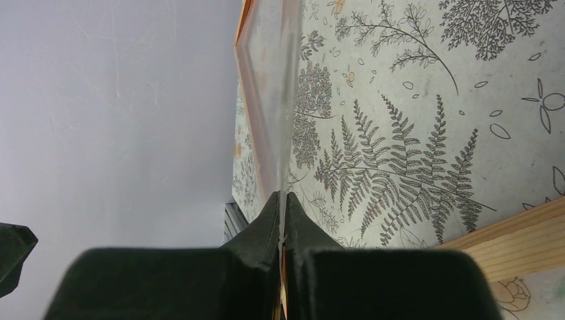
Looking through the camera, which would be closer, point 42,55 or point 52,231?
point 42,55

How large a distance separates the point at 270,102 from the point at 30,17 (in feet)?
1.391

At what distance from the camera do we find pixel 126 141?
558 mm

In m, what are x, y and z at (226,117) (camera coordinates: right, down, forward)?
(-0.126, -0.097, 0.614)

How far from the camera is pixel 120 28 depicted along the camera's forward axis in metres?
0.504

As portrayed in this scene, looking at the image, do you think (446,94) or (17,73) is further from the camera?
(17,73)

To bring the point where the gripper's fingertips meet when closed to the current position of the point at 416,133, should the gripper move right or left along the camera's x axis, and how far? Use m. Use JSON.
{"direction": "right", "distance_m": 0.076}

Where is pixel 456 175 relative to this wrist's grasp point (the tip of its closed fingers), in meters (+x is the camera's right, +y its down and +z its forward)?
(0.086, -0.012, -0.007)

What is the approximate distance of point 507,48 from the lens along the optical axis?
0.395ft

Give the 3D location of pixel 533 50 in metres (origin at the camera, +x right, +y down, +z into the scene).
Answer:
(0.098, -0.044, 0.112)

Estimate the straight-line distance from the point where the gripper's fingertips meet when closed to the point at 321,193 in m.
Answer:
0.120

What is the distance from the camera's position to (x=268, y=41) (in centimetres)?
39.2

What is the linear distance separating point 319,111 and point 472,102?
0.472ft

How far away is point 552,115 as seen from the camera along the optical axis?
0.107m

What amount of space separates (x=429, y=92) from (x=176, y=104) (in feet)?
1.691

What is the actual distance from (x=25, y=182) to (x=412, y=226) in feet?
2.114

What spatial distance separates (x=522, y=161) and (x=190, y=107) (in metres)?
0.560

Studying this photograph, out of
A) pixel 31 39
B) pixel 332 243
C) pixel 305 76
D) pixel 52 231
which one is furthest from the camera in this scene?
pixel 52 231

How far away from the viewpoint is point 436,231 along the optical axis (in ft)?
0.502

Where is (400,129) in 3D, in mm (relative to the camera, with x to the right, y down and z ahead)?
(70, -21, 176)

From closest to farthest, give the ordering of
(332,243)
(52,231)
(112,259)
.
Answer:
(112,259) < (332,243) < (52,231)

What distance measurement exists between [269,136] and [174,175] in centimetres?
32.1

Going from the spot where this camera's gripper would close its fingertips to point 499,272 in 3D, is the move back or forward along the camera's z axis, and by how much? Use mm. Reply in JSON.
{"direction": "back", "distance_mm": 25}

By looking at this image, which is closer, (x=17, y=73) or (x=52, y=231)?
(x=17, y=73)

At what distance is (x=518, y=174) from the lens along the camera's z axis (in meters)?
0.117

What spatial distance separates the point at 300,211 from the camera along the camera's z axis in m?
0.112

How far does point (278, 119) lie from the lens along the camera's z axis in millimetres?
358
